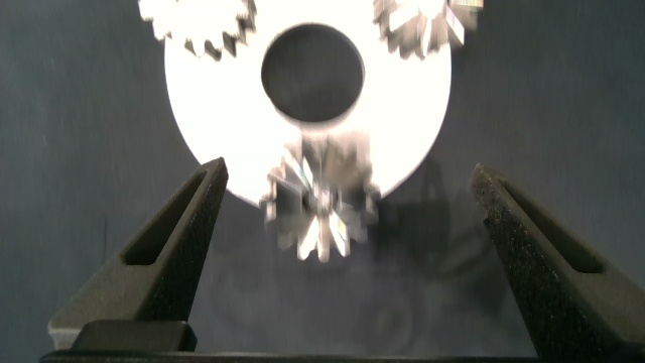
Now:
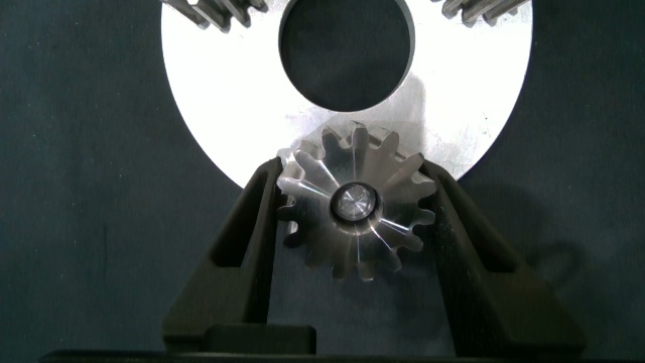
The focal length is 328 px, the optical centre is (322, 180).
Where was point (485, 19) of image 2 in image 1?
[417, 55]
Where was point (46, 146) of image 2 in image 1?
[55, 150]
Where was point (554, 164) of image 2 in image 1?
[472, 169]
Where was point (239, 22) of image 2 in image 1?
[229, 54]
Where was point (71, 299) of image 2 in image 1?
[69, 287]
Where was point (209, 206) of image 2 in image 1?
hidden
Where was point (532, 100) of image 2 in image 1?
[454, 119]
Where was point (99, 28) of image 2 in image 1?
[108, 53]
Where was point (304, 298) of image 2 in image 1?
[278, 280]
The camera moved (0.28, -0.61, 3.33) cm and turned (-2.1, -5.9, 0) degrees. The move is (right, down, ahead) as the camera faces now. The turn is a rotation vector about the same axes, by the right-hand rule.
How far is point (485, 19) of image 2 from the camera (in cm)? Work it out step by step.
In image 1: (417, 55)
Lens distortion: small
Without the rotation = (417, 55) rotated by (2.1, 5.9, 0) degrees = (457, 36)
Parallax in x = 457 - 485 = -28 px
Pixels from centre = 457 - 322 = 135 px
Depth = (focal length * move right - pixels from centre * move ahead) / parallax = (328 * 0.28 - 135 * 3.33) / (-28) = (91.84 - 449.55) / (-28) = -357.71 / (-28) = 12.8 cm
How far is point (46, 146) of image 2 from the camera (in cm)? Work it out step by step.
In image 1: (55, 150)
Lens distortion: small
Without the rotation = (55, 150) rotated by (2.1, 5.9, 0) degrees = (106, 140)
Parallax in x = 106 - 46 = 60 px
Pixels from centre = 106 - 322 = -216 px
Depth = (focal length * move right - pixels from centre * move ahead) / parallax = (328 * 0.28 - (-216) * 3.33) / 60 = (91.84 - (-719.28)) / 60 = 811.12 / 60 = 13.5 cm
